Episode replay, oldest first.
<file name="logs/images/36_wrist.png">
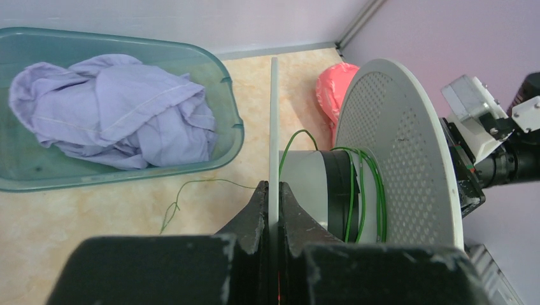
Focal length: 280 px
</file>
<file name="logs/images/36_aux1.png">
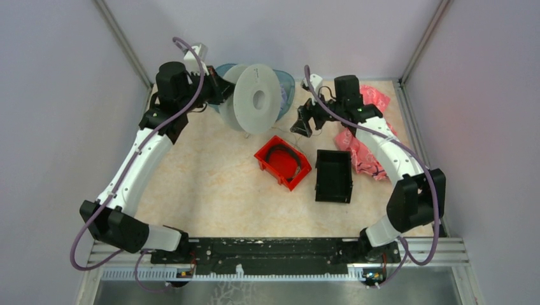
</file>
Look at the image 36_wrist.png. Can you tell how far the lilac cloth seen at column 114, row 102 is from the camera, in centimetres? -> about 39.5 centimeters
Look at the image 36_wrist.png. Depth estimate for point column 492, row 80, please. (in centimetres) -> about 63.5 centimeters
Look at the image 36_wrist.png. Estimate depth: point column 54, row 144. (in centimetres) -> about 41.6 centimeters
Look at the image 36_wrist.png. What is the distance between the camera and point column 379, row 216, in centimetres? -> about 14.4 centimeters
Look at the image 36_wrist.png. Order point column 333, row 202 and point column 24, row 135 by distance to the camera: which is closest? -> point column 333, row 202
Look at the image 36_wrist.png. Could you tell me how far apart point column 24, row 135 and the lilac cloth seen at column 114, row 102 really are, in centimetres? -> about 15.0 centimeters
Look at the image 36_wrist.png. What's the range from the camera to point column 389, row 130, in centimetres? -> about 14.2 centimeters
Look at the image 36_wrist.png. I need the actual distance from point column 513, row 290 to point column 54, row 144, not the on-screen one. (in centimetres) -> about 109.0 centimeters
